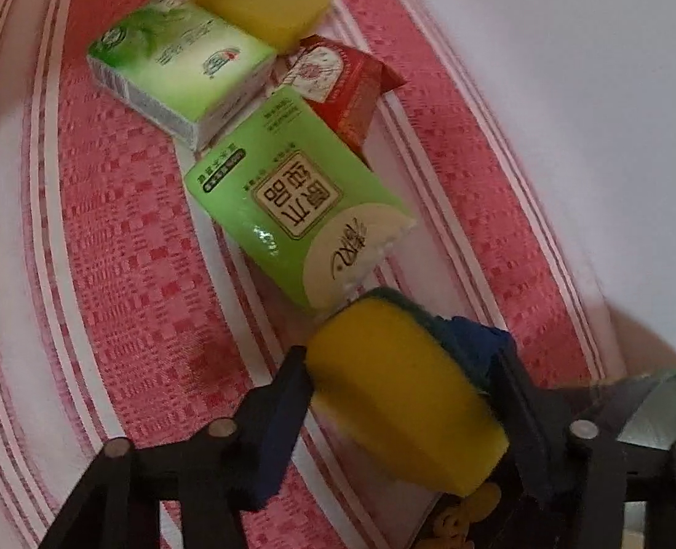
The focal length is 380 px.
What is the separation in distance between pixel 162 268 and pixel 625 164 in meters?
0.204

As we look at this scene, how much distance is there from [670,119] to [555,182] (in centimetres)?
7.9

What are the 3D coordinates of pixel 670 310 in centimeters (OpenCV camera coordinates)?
(16.5, 2.1, 13.6)

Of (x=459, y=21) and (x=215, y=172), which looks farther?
(x=459, y=21)

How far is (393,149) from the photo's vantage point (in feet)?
0.524

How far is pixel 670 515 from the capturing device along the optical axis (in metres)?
0.041

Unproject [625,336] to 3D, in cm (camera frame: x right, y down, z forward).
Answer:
(16.0, 3.8, 16.7)

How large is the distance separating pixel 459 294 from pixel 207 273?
0.097m

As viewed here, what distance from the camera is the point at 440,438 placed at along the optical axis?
0.099m

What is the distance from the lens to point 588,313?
16.9cm

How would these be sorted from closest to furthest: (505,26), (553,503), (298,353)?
(553,503) → (298,353) → (505,26)

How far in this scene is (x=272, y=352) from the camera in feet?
0.407

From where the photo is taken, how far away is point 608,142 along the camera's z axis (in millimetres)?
143

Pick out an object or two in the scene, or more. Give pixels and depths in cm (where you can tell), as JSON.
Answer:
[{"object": "striped red cloth", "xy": [89, 233], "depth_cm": 11.2}, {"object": "green pouch", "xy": [296, 201]}, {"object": "green tissue pack", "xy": [181, 69]}, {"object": "red sachet", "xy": [342, 83]}, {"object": "yellow sponge", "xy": [406, 400], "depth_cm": 10.1}]

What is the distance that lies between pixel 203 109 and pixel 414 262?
0.097 metres

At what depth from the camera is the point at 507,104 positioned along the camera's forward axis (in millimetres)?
189

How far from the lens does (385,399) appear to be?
0.334 feet

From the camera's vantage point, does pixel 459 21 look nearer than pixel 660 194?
No
